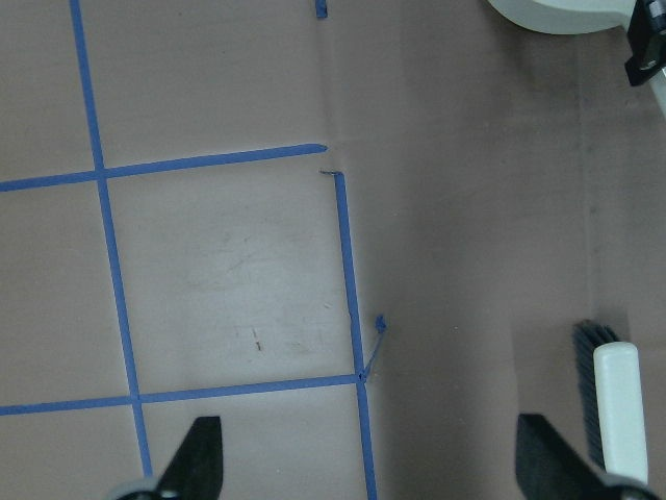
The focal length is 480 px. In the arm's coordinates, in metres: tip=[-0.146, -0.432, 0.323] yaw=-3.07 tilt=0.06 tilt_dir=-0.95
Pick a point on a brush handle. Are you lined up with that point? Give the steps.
Brush handle: at (616, 358)
Going straight down, the gripper lands at: (361, 288)
Gap right in the image ≈ 0.227 m
Gap up in the image ≈ -0.060 m
Image right, in the arm's axes = (cos(yaw), sin(yaw)) = (cos(-3.07), sin(-3.07)) = (-0.997, -0.072)
Image up, in the arm's axes = (-sin(yaw), cos(yaw)) = (0.072, -0.997)
Move = gap right · image right + gap up · image up = 0.227 · (-0.997, -0.072) + (-0.060) · (0.072, -0.997) = (-0.231, 0.043) m
Target = tip + move = (-0.146, -0.432) + (-0.231, 0.043) = (-0.377, -0.389) m
Distance to move = √((-0.231)² + 0.043²) = 0.235 m
Lined up (within 0.02 m)? 0.235 ≥ 0.02, so no
